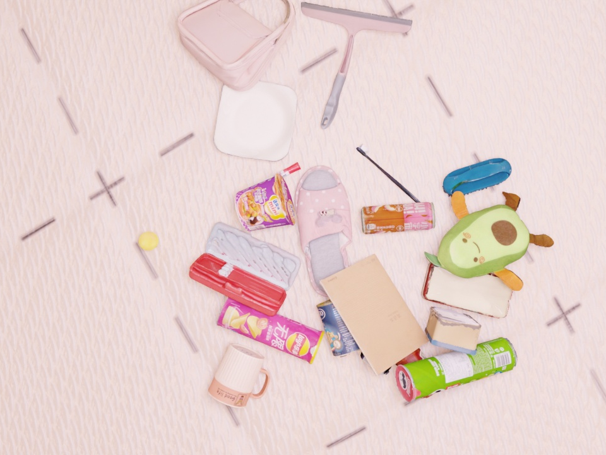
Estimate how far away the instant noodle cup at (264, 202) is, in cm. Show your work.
Edge pixels: (237, 215), (291, 197)
Real span parallel to the image plane ≈ 11.7 cm
Apparent span = √((291 - 237)² + (215 - 197)²) = 57 px
Focal length ≈ 580 px
Distance = focal length × real span / apparent span = 580 × 11.7 / 57 = 119.1 cm
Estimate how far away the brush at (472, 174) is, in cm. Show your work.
Edge pixels: (443, 187), (511, 166)
Real span parallel to the image plane ≈ 14.5 cm
Apparent span = √((511 - 443)² + (187 - 166)²) = 71 px
Distance = focal length × real span / apparent span = 580 × 14.5 / 71 = 118.5 cm
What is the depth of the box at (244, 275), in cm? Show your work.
Edge pixels: (197, 258), (284, 300)
Real span parallel to the image plane ≈ 19.8 cm
Apparent span = √((284 - 197)² + (300 - 258)²) = 97 px
Distance = focal length × real span / apparent span = 580 × 19.8 / 97 = 118.4 cm
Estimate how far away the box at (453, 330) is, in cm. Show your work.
Edge pixels: (426, 323), (479, 336)
Real span parallel to the image plane ≈ 10.3 cm
Apparent span = √((479 - 426)² + (336 - 323)²) = 55 px
Distance = focal length × real span / apparent span = 580 × 10.3 / 55 = 108.6 cm
